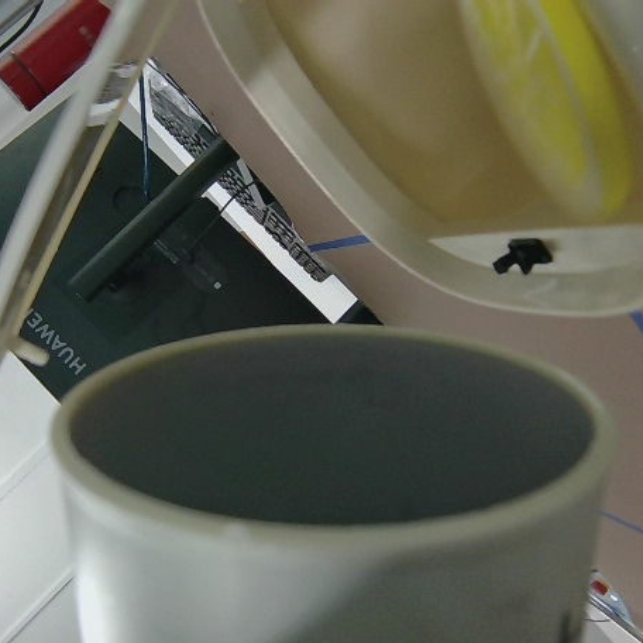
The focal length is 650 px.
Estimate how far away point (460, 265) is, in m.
0.196
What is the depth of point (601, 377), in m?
0.472
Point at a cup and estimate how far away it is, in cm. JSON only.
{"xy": [337, 501], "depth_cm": 14.4}
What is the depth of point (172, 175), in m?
0.872
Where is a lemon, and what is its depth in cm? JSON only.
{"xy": [540, 64], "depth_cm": 14.8}
